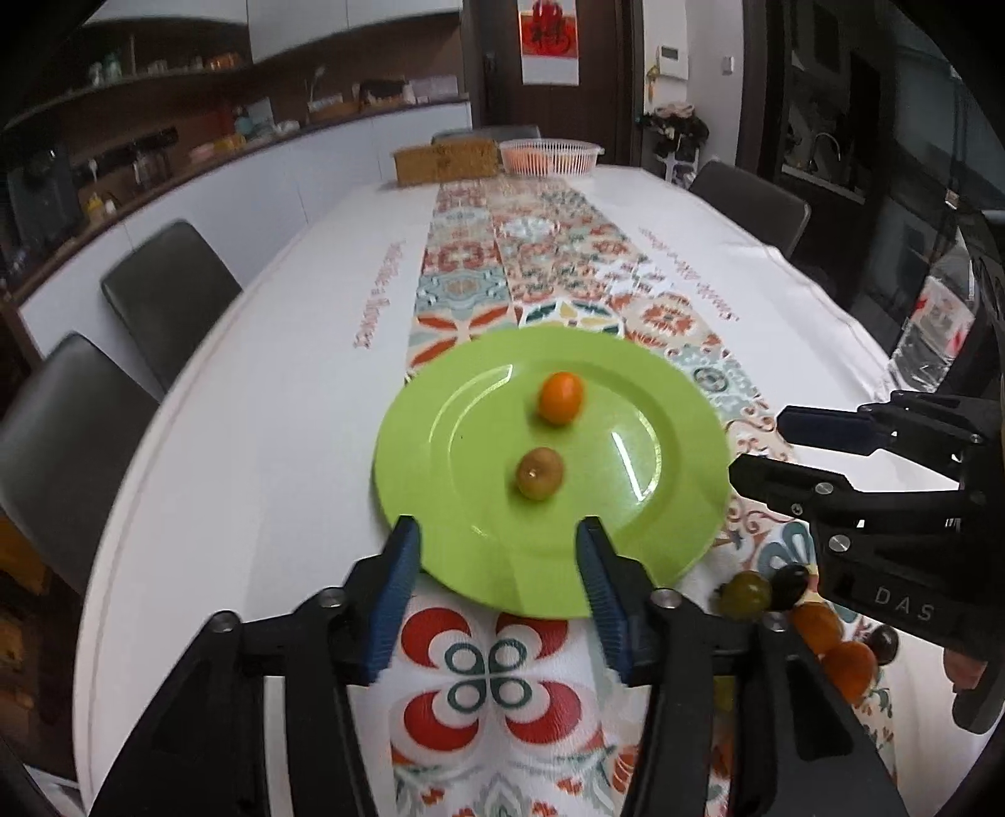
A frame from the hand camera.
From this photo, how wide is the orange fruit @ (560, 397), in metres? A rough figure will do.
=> Around 0.03 metres, I'd say.
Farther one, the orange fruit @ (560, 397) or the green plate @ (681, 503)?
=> That would be the orange fruit.
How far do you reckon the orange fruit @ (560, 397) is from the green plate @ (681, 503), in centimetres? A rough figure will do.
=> They're about 10 centimetres apart.
